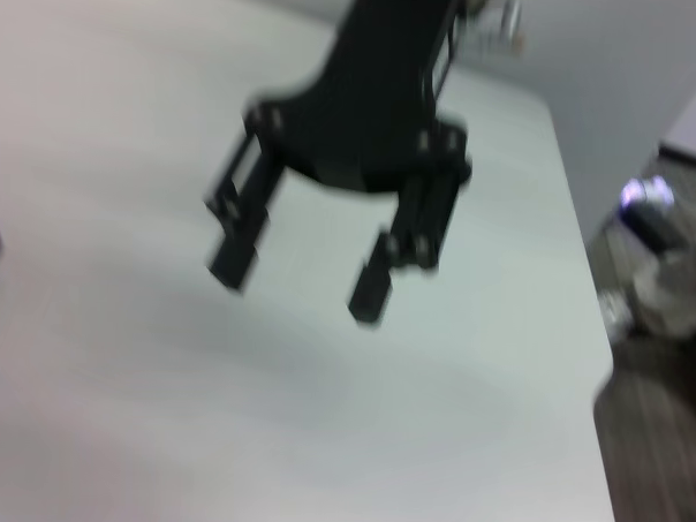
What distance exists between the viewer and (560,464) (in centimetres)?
37.8

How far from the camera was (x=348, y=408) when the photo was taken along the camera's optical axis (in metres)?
0.36

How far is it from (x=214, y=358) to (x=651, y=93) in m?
0.63

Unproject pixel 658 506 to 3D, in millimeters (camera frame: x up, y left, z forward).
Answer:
(-467, -589, 1342)

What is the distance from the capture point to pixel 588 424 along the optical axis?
407mm

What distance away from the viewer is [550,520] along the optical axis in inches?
13.74

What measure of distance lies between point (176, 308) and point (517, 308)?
0.738ft

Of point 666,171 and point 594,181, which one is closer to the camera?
point 594,181

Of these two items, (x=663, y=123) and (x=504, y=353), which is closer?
(x=504, y=353)

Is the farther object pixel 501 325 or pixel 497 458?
pixel 501 325

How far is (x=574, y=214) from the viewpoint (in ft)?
1.93

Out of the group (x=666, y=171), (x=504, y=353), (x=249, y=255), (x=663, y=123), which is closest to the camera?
(x=249, y=255)

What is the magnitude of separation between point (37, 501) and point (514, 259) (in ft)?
1.15

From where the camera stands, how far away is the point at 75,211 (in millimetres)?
418

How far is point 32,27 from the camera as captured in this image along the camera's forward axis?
566 millimetres

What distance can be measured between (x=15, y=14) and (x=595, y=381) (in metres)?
0.52

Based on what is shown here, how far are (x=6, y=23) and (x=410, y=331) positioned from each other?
1.341 ft

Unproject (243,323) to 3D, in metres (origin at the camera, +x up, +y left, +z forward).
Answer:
(-0.035, 0.058, 0.388)

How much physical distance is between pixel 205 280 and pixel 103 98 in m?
0.20

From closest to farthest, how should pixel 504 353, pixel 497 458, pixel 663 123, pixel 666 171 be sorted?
pixel 497 458
pixel 504 353
pixel 663 123
pixel 666 171

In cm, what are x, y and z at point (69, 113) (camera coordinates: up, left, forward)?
(10.2, 19.2, 49.1)

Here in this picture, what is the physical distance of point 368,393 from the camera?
376 millimetres

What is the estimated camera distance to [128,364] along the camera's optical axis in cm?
34.5
